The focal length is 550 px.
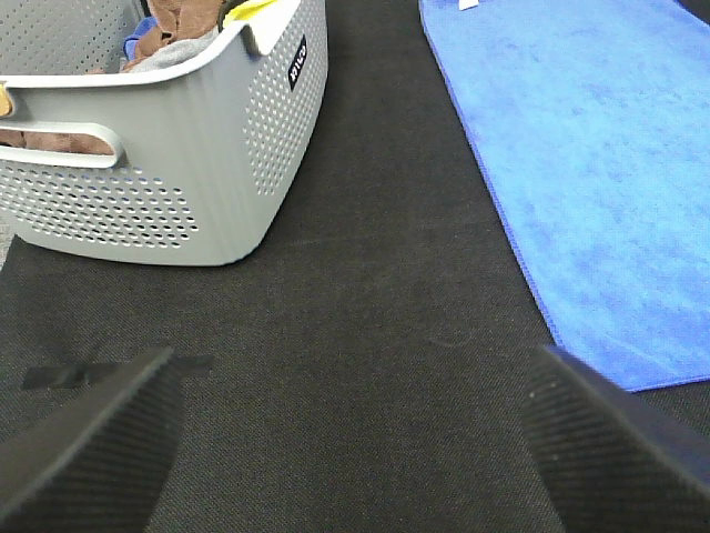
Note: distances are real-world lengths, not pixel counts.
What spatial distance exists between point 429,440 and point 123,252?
10.74 inches

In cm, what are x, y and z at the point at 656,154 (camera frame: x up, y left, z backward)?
(8.0, -28.0, -51.0)

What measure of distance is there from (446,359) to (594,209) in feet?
0.650

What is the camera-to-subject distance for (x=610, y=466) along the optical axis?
88mm

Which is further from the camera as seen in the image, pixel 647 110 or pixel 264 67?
pixel 647 110

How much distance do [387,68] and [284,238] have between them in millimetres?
264

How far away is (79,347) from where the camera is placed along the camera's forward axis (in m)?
0.403

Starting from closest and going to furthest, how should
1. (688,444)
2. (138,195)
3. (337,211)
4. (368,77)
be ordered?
1. (688,444)
2. (138,195)
3. (337,211)
4. (368,77)

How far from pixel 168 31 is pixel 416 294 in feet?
1.212

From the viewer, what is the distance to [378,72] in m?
0.612

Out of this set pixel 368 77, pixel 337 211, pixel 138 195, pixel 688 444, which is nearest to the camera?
pixel 688 444

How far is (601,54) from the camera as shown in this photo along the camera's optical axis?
24.19 inches

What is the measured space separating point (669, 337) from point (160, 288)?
1.250ft

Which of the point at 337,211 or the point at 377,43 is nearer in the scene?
the point at 337,211

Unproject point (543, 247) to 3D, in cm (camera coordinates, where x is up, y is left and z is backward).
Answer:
(-0.4, -15.5, -44.8)

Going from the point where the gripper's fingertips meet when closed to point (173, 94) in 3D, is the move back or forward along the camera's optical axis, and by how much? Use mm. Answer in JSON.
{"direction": "forward", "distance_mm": 196}

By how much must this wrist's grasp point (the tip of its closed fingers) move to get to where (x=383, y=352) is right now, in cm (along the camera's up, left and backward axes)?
(-4.7, -2.2, -26.9)

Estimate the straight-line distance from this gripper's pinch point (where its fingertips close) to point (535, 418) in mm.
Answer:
39

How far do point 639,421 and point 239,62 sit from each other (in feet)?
1.048

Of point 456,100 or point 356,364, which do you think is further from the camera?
point 456,100

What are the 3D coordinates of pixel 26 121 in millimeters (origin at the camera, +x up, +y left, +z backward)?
(74, 201, -339)

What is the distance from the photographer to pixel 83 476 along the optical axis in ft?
0.261

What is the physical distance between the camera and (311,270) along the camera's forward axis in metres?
0.439

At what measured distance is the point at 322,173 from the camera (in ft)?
1.678

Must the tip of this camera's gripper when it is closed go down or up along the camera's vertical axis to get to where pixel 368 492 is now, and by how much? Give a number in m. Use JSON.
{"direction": "down", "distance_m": 0.118}

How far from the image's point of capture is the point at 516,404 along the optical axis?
1.186ft

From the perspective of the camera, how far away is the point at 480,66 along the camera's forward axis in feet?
2.002
